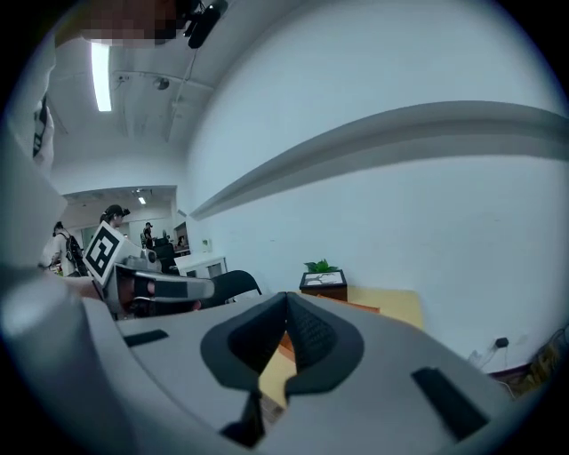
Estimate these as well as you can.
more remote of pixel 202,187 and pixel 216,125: Pixel 202,187.
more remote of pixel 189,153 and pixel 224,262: Pixel 189,153.
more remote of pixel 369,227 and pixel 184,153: Pixel 184,153.
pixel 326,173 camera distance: 0.69 m.
